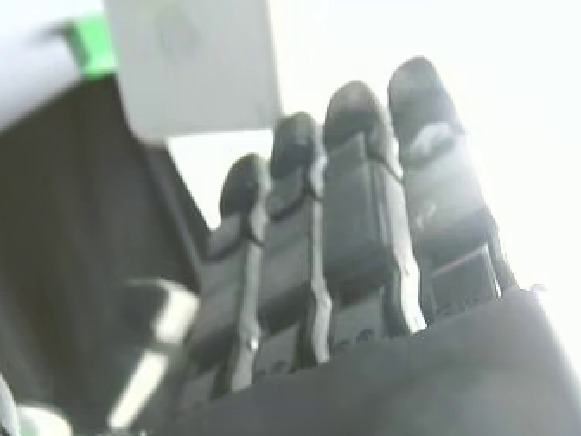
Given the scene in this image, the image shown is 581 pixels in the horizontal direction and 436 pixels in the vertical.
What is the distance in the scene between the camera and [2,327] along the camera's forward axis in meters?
0.809

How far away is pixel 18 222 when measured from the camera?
0.810 m

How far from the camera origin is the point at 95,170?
0.773 m

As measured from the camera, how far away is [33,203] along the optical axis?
800mm

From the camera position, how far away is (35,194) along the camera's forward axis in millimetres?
797

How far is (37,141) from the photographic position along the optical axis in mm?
786

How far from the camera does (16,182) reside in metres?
0.802
